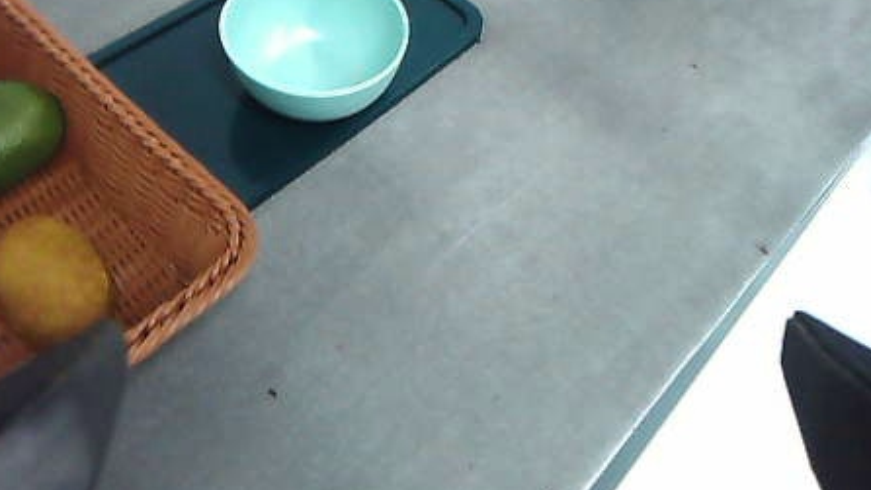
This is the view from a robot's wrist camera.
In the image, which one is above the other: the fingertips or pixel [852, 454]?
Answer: The fingertips appear above pixel [852, 454] in the image.
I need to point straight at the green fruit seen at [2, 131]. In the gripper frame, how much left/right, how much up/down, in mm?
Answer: It's 251 mm left and 102 mm down.
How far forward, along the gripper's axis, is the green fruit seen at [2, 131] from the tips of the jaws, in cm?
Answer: It's 35.3 cm.
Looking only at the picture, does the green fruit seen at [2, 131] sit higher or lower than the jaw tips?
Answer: The green fruit seen at [2, 131] is higher in the picture.
